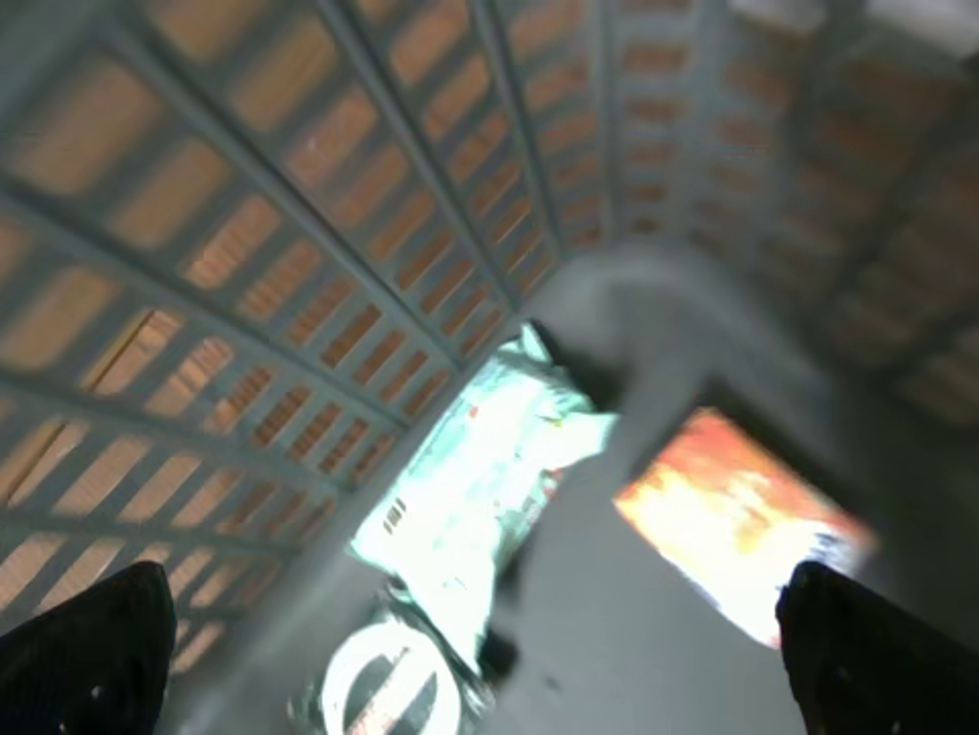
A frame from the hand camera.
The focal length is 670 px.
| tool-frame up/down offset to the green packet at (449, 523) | down by 0.10 metres |
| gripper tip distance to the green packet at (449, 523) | 0.17 metres |
